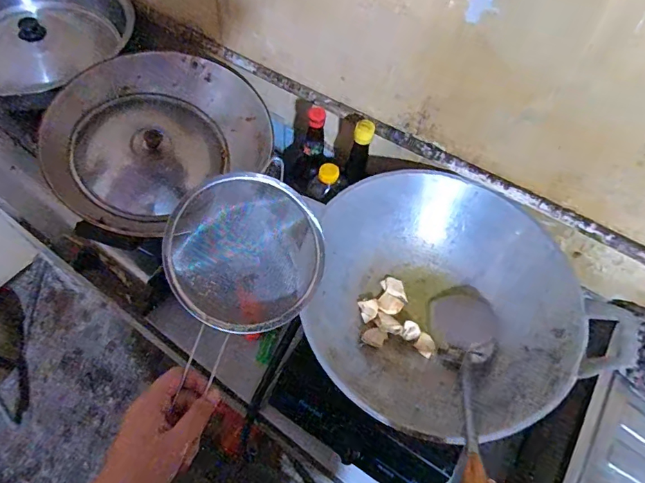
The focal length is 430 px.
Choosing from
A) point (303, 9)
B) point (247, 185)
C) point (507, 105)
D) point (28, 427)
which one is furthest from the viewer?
point (28, 427)

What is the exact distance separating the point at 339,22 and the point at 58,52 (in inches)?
24.66

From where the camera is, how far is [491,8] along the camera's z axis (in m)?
0.543

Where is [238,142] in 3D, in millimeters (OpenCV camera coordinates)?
(-165, -191, 815)

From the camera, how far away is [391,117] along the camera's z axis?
0.746 m

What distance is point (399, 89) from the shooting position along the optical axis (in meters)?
0.708

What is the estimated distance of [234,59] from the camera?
2.745ft

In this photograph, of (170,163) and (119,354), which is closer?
(170,163)

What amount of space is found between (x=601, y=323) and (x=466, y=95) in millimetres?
362

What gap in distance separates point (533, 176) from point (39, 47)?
0.985 metres

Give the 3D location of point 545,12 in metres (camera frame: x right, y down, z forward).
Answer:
(0.255, -0.265, 0.518)

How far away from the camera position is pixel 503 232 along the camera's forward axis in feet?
2.361

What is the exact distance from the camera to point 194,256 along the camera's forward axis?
1.522ft

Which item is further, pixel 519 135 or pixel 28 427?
pixel 28 427

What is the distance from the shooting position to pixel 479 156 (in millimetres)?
713

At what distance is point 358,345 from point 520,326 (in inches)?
9.45

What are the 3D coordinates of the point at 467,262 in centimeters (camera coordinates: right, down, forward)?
(23.5, 3.4, 73.7)

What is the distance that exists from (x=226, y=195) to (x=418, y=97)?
38.5 centimetres

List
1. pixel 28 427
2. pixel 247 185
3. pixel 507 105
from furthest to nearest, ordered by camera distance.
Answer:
pixel 28 427 > pixel 507 105 > pixel 247 185

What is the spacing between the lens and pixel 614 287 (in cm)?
74.7

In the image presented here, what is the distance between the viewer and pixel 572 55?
1.759ft

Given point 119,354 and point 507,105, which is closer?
point 507,105

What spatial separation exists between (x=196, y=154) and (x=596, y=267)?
70.0 centimetres
